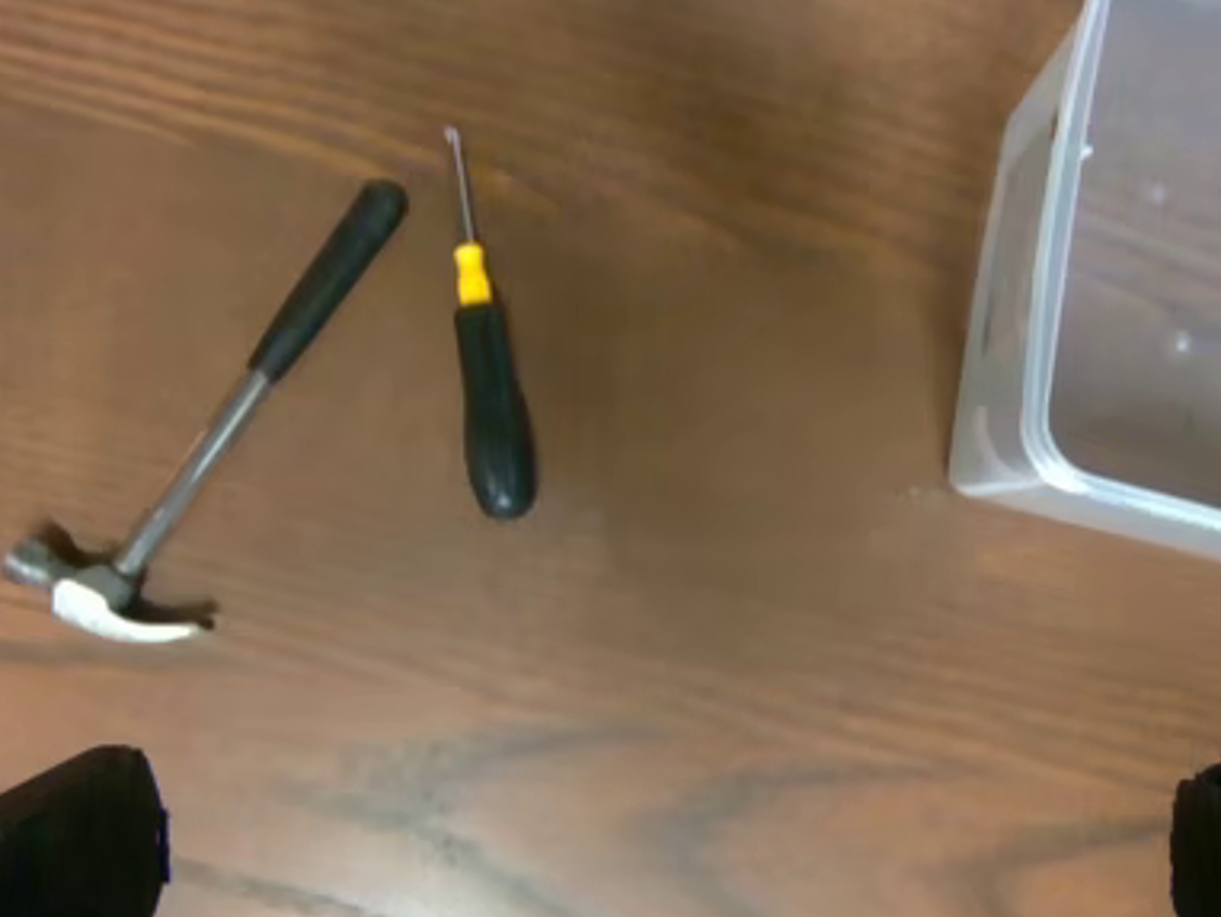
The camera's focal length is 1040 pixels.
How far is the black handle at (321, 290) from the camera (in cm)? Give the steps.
Physical size ≈ 8.2 cm
Opposite edges: (266, 372), (395, 184)
Apparent size = √((395 − 266)² + (372 − 184)²) = 228 px
Distance from the camera = focal length × physical size ÷ apparent size = 1040 × 8.2 ÷ 228 = 37.4 cm
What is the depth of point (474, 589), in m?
0.36
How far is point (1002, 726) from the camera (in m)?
0.38
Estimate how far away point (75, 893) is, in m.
0.08
